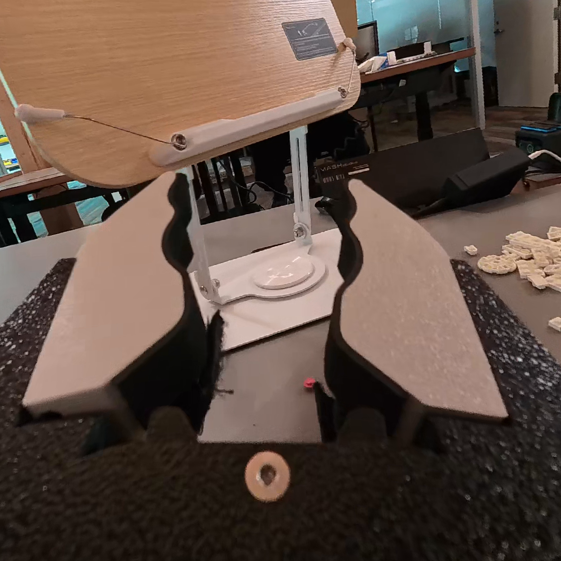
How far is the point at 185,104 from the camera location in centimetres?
26.2

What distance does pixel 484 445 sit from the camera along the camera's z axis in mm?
64

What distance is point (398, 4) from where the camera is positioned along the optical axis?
3.284 meters

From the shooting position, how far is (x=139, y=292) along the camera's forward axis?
0.266 feet

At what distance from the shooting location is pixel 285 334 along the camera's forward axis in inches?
12.63

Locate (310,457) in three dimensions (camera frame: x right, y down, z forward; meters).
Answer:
(0.004, 0.022, 0.057)

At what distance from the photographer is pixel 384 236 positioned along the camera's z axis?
0.326 ft

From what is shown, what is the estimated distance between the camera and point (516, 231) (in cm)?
38.5

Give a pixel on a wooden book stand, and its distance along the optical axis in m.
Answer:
[123, 11], 0.237 m

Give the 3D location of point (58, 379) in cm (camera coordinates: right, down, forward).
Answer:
(-3.7, 1.5, 6.7)

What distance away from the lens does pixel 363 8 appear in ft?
10.625
